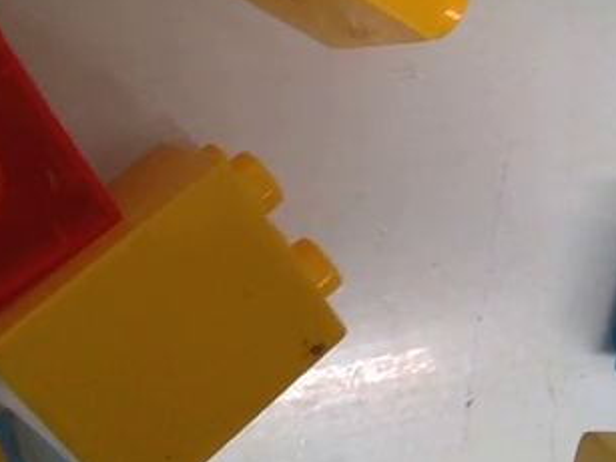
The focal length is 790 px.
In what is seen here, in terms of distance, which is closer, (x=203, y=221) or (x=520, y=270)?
(x=203, y=221)

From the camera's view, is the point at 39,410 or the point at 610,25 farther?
the point at 610,25

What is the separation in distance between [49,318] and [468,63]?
9.4 centimetres

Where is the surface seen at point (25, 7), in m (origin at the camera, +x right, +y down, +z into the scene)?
(-0.043, -0.034, 0.116)

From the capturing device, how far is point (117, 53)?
0.404 ft

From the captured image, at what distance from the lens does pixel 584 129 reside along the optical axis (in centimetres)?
16.5

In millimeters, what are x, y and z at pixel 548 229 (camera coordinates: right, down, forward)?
(50, 0, 165)

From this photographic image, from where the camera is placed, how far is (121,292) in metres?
0.10

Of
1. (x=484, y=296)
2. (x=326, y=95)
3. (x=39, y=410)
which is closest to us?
(x=39, y=410)

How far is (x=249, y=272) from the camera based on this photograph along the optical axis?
105 millimetres

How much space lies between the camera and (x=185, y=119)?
13.0 cm

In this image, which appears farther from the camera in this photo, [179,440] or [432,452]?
[432,452]

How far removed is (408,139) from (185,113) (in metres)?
0.04

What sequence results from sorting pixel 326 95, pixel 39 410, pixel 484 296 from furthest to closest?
pixel 484 296, pixel 326 95, pixel 39 410

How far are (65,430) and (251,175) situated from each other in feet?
0.13

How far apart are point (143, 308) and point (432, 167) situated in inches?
2.81

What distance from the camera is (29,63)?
4.65 inches

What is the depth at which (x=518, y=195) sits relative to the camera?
0.16 meters

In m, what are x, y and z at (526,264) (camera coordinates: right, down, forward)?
(0.045, 0.007, 0.165)

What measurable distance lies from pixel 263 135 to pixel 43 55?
0.04 metres

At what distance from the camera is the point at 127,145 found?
0.415ft

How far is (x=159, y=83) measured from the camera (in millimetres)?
127

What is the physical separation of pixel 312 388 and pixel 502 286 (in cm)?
4.5
